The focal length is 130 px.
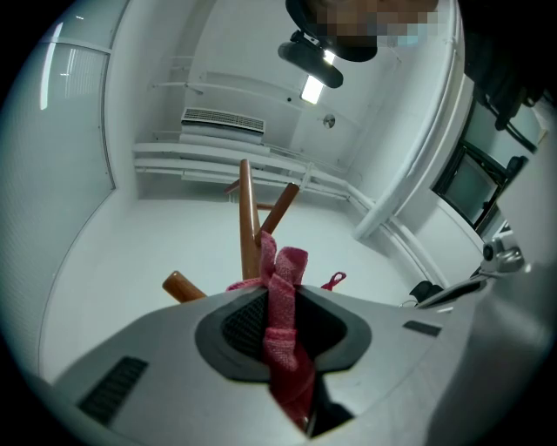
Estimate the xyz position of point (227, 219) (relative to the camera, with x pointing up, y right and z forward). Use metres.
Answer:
(0.036, -0.438, 1.097)

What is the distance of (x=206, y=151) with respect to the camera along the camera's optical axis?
95.0 cm

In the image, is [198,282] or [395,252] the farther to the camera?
[395,252]

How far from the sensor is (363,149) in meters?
1.712

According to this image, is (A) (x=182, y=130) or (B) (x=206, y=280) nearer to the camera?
(B) (x=206, y=280)

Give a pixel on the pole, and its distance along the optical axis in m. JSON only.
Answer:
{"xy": [248, 223], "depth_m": 0.184}

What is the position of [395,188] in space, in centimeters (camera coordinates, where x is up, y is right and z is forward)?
(38.5, 127.3, 111.9)

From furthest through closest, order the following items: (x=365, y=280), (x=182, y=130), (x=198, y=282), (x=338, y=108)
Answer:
(x=338, y=108), (x=365, y=280), (x=182, y=130), (x=198, y=282)

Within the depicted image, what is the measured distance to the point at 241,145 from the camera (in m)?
1.074

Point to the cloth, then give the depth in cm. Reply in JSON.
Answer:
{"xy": [284, 321], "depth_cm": 9.0}

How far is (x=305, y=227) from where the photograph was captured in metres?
1.358

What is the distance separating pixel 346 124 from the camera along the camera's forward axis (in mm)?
1528

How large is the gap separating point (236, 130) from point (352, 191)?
1571mm

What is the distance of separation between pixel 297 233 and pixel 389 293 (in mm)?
1197

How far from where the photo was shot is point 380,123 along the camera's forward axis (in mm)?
1410

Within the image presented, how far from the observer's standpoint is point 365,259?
4.323 feet

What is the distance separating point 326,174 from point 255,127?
0.969 metres

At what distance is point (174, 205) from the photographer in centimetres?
100.3

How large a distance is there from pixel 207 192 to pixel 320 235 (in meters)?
1.287
